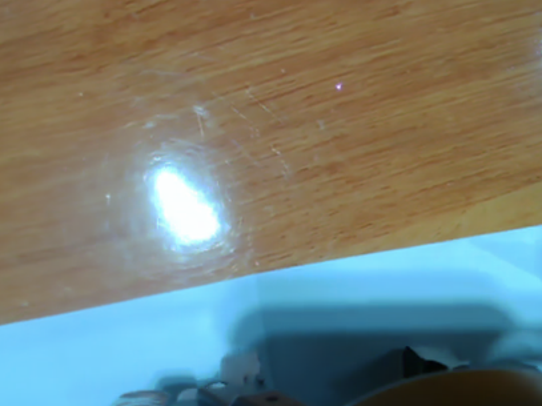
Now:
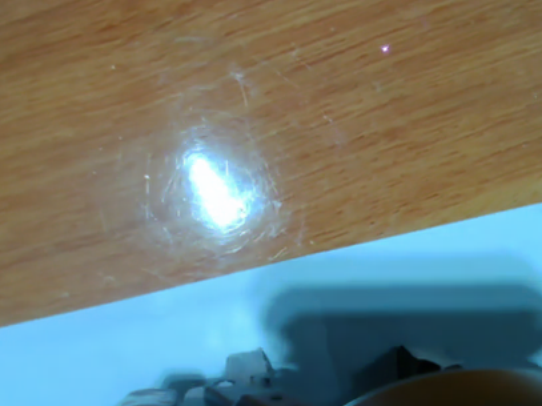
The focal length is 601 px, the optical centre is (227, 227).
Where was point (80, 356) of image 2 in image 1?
[36, 361]
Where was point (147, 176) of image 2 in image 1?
[108, 196]
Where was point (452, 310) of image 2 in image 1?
[381, 330]
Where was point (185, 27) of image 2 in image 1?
[150, 61]
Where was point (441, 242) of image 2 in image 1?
[374, 268]
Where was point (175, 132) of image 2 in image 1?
[136, 156]
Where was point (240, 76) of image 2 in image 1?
[198, 109]
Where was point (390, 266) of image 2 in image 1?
[328, 288]
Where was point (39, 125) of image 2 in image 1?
[8, 144]
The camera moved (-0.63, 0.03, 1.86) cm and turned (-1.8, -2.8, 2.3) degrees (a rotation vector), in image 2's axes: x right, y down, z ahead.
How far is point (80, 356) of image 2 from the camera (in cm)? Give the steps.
Same point in image 1: (36, 361)
Lens distortion: small
Corrected for the turn = (36, 361) rotated by (1.8, 2.8, -2.3) degrees = (74, 346)
Parallax in y = 346 − 356 = -10 px
Pixels from centre = 346 − 227 = 119 px
Depth = (focal length × move down − pixels from centre × move ahead) ÷ parallax = (601 × 0.03 − 119 × 1.86) ÷ (-10) = (18.03 − 221.34) ÷ (-10) = -203.31 ÷ (-10) = 20.3 cm
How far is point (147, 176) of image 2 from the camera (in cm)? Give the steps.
Same point in image 1: (108, 196)
Lens distortion: small
Corrected for the turn = (108, 196) rotated by (1.8, 2.8, -2.3) degrees = (137, 182)
Parallax in x = 137 − 147 = -10 px
Pixels from centre = 137 − 227 = -90 px
Depth = (focal length × move right − pixels from centre × move ahead) ÷ parallax = (601 × (-0.63) − (-90) × 1.86) ÷ (-10) = (-378.63 − (-167.4)) ÷ (-10) = -211.23 ÷ (-10) = 21.1 cm
